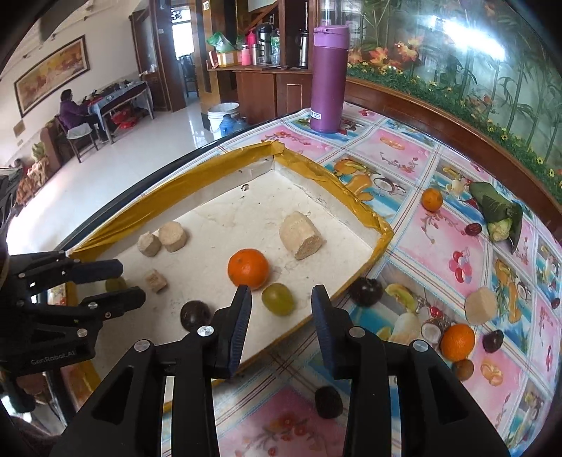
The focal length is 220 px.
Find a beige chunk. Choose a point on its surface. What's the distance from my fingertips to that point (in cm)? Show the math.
Where the fingertips would meet: at (281, 294), depth: about 12.9 cm
Beige chunk: at (299, 235), depth: about 18.3 cm
Forward = object depth - fingertip depth = 18.3 - 12.9 = 5.4 cm
Right of the fingertips: about 1.6 cm
Down from the fingertips: about -3.6 cm
Distance = sqrt(forward^2 + right^2 + down^2) = sqrt(5.4^2 + 1.6^2 + (-3.6)^2) = 6.7 cm
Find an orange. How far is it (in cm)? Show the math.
Location: (248, 267)
Opposite edges: (228, 264), (269, 272)
Span in the image = sqrt((269 - 228)^2 + (272 - 264)^2) = 42 px
True span: about 3.4 cm
Distance = focal length * true span / span in the image = 220 * 3.4 / 42 = 17.8 cm
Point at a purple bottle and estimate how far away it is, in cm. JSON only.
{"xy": [330, 70], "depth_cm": 28.5}
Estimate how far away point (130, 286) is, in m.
0.179
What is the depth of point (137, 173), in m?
1.717
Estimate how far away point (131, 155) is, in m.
1.994
